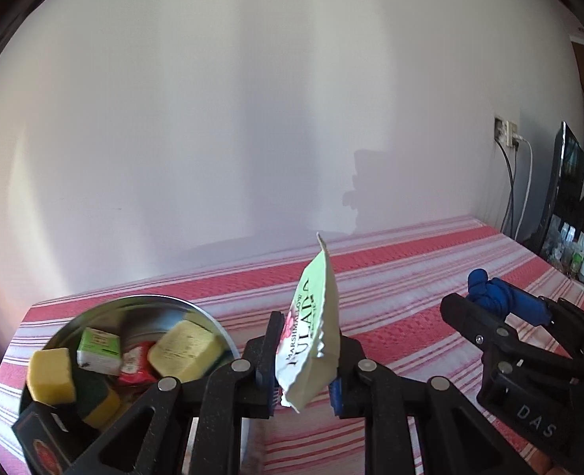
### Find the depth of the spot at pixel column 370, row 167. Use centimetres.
40.8 centimetres

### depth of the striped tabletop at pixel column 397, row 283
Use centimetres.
33.2 centimetres

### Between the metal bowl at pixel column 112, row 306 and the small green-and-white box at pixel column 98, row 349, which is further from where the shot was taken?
The metal bowl

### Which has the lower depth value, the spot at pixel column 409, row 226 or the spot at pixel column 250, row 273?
The spot at pixel column 250, row 273

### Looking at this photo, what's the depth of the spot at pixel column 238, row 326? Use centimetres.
28.2 centimetres

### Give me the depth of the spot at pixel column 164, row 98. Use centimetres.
27.4 centimetres

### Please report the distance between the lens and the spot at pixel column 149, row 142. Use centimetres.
29.5 centimetres

